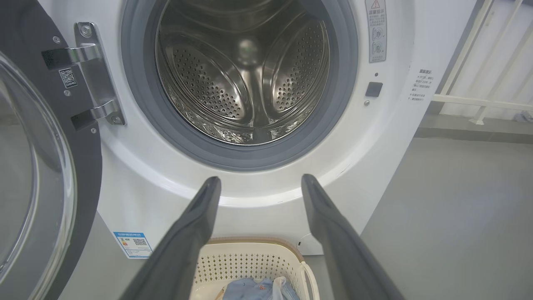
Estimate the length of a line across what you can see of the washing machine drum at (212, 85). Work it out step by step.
True size ≈ 31.7 cm
Edge pixels: (130, 85), (353, 85)
Apparent size = 353 - 130 = 223 px
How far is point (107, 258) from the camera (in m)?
0.502
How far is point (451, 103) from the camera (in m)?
1.244
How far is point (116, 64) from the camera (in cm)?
26.1
